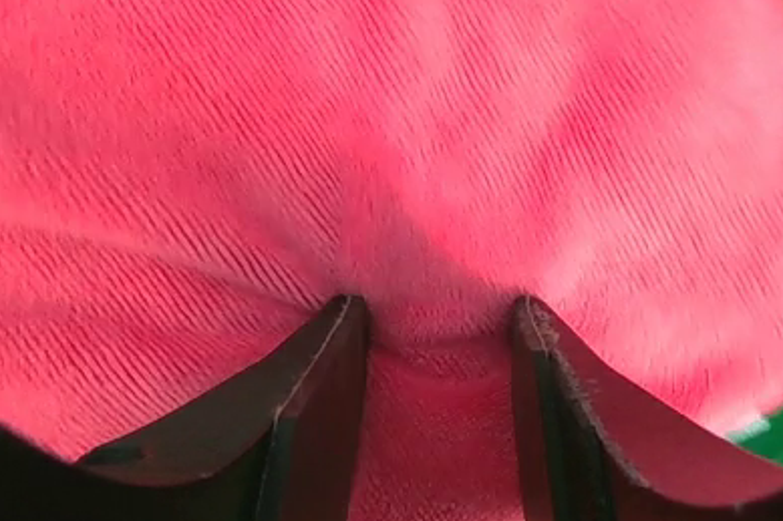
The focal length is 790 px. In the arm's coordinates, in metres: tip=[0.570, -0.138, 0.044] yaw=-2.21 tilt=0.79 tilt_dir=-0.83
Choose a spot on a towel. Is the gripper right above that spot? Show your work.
Towel: at (198, 43)
Spot straight below the gripper: (435, 323)
Offset right in the picture ~ -0.042 m
Offset up in the picture ~ 0.050 m
Picture right, in the arm's axes = (cos(yaw), sin(yaw)) = (cos(-2.21), sin(-2.21)) = (-0.597, -0.803)
Picture up, in the arm's axes = (-sin(yaw), cos(yaw)) = (0.803, -0.597)
Move = offset right * picture right + offset up * picture up = -0.042 * (-0.597, -0.803) + 0.050 * (0.803, -0.597) = (0.065, 0.004) m
Target = tip + move = (0.570, -0.138) + (0.065, 0.004) = (0.635, -0.134) m
Length of the move = sqrt(0.065**2 + 0.004**2) = 0.065 m
Lined up (within 0.02 m)? 0.065 >= 0.02, so no
